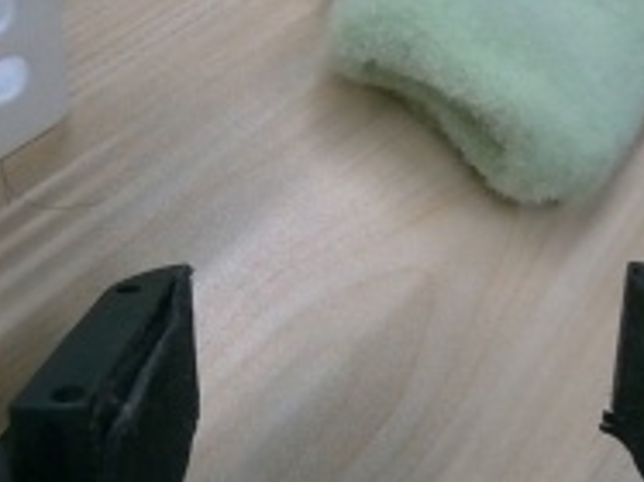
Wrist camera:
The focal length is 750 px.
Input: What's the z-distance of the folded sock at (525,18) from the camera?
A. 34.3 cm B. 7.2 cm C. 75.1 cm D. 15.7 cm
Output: D.
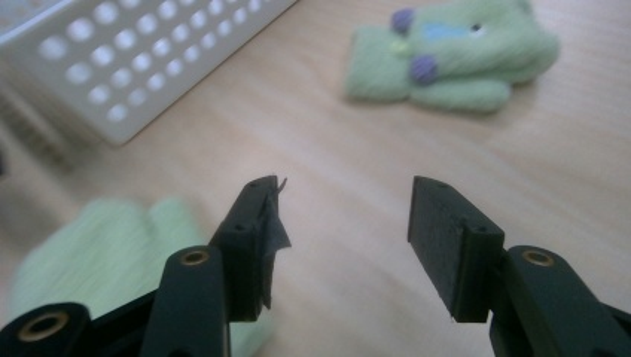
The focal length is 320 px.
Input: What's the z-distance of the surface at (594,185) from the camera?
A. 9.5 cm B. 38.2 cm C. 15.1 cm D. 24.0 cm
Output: C.
